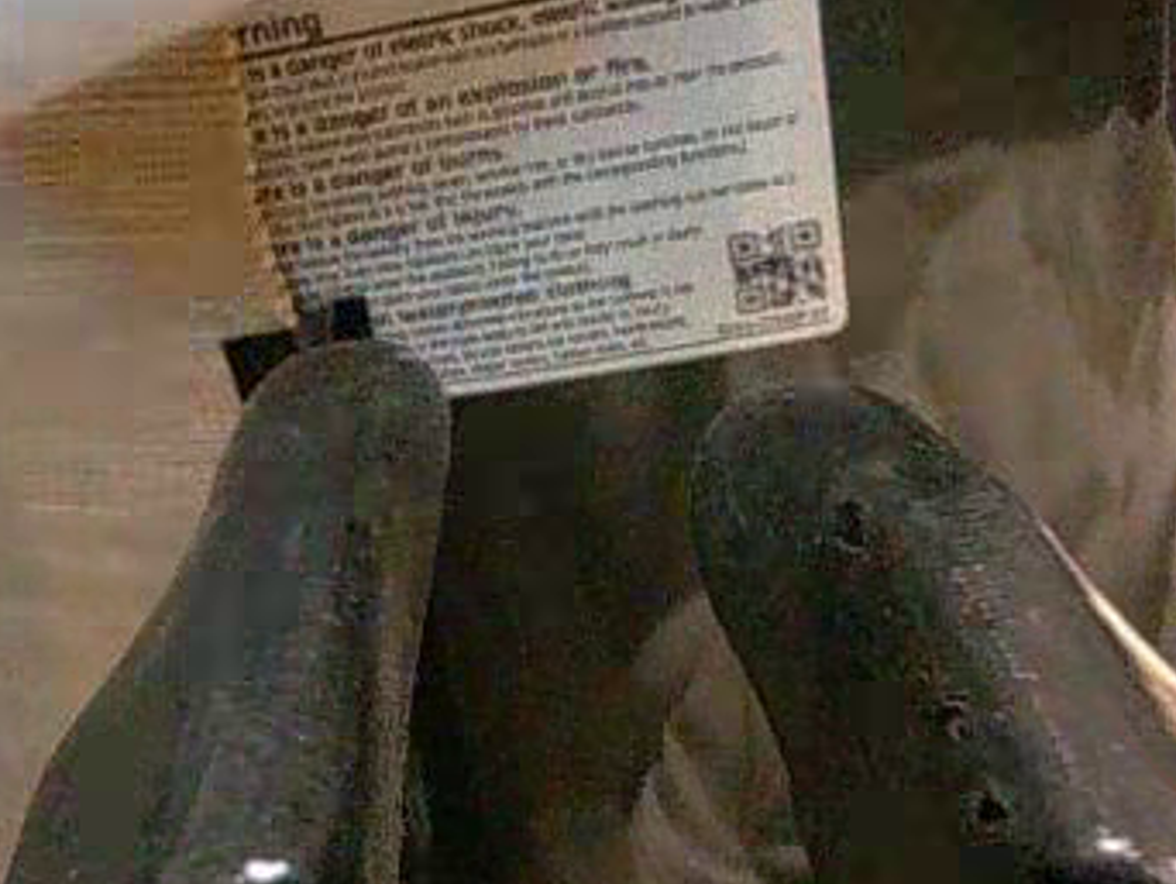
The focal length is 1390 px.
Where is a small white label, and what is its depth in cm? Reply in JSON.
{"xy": [551, 146], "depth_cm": 13.2}
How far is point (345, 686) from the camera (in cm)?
6.3
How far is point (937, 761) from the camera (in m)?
0.063
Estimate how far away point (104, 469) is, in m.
0.157
